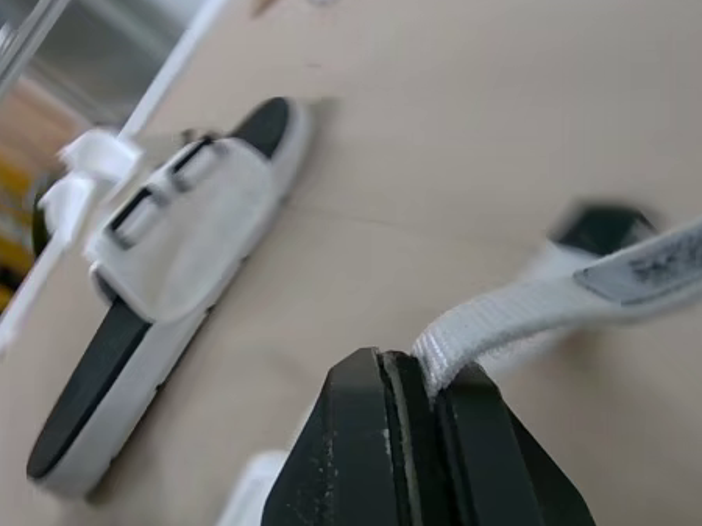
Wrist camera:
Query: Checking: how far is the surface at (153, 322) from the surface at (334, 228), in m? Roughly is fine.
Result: It comes to 0.11 m.
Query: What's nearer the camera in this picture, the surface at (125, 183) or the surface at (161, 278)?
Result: The surface at (161, 278) is in front.
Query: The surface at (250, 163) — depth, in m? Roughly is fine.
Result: Estimated at 0.33 m.
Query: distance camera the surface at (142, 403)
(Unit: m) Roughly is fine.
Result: Estimated at 0.32 m.
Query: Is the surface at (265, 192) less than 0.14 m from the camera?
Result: No
